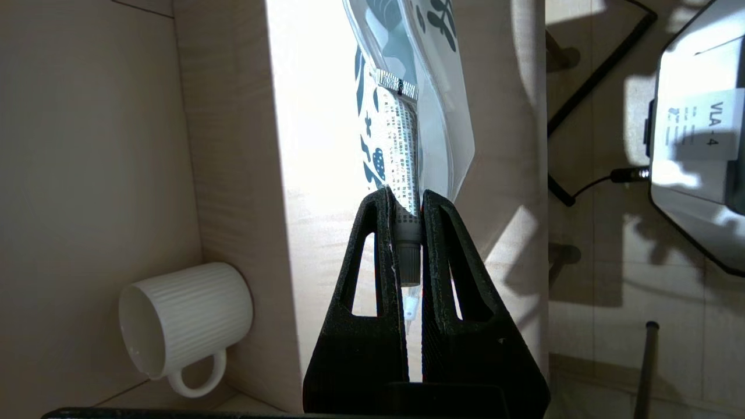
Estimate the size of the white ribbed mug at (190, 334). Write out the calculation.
Physical size ≈ 12.8 cm
Edge pixels: (175, 272), (206, 393)
Apparent size = sqrt((206 - 175)^2 + (393 - 272)^2) = 125 px
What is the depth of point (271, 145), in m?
0.350
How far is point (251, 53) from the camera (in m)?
0.348
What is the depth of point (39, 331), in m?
0.328
